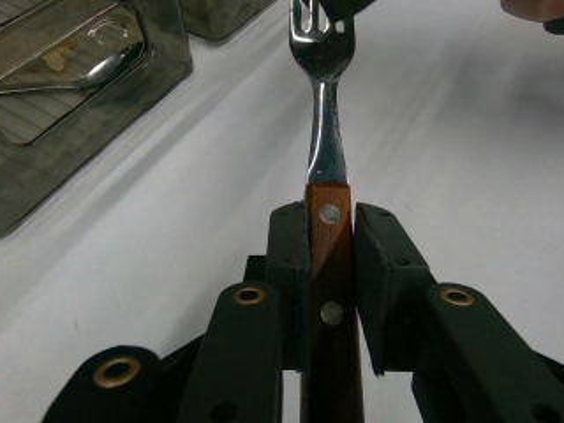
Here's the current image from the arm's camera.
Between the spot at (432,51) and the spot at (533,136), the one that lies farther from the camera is the spot at (432,51).
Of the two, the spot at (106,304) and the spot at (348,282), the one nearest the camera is the spot at (348,282).
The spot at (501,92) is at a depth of 24 cm.
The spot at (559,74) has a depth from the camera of 25 cm.
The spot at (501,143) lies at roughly 22 cm from the camera.
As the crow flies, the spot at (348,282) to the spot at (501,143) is 18 cm.
